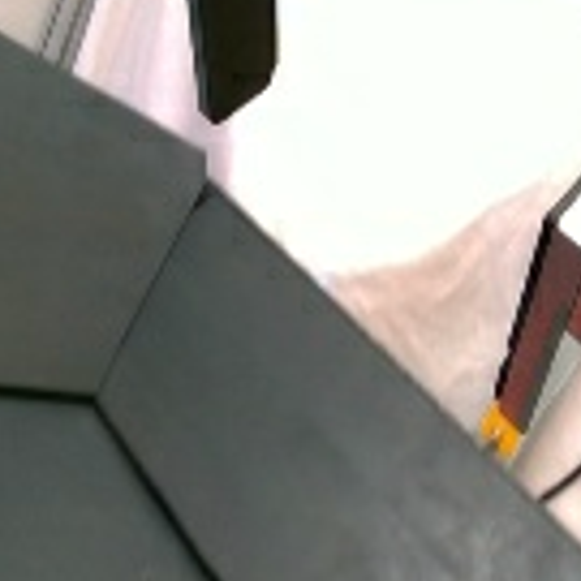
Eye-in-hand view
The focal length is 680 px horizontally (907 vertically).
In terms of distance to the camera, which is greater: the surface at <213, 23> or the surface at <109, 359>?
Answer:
the surface at <109, 359>
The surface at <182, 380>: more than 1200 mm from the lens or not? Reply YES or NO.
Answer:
NO
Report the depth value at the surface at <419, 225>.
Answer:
645 mm
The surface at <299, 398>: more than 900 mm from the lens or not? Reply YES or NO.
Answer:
NO
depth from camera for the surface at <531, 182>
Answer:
598 mm
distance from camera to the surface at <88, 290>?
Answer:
568 mm
